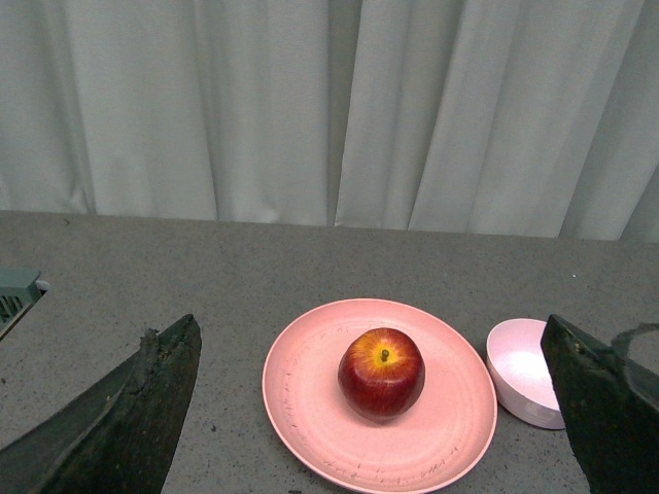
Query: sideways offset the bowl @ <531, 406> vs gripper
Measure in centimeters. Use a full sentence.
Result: Measured sideways from the fingers, the position of the bowl @ <531, 406> is 18.1 centimeters to the right.
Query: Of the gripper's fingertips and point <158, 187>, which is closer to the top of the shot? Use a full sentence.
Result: Point <158, 187> is closer to the top edge than the gripper's fingertips.
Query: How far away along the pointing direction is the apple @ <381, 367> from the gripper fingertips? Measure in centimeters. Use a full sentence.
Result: To be level with the apple @ <381, 367>, the gripper must still advance 18.1 centimeters.
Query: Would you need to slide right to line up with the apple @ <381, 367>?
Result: Yes.
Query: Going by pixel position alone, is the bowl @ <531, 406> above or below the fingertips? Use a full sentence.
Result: The bowl @ <531, 406> appears below the fingertips in the picture.
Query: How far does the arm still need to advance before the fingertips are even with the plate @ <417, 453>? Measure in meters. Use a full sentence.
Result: Moving straight along its axis, the tool tip reaches the level of the plate @ <417, 453> after 0.149 meters.
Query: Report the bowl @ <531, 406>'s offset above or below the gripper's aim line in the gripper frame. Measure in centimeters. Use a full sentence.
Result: The up/down offset of the bowl @ <531, 406> from the tool axis, in the end effector's frame, is 24.9 centimeters down.
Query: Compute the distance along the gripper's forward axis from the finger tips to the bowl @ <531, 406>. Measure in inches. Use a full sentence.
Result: The gripper's remaining advance to be level with the bowl @ <531, 406> is 7.1 inches.
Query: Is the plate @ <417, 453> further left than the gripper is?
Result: No.
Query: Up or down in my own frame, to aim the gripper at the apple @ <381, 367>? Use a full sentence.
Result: In the gripper frame, the vertical direction toward the apple @ <381, 367> is down.
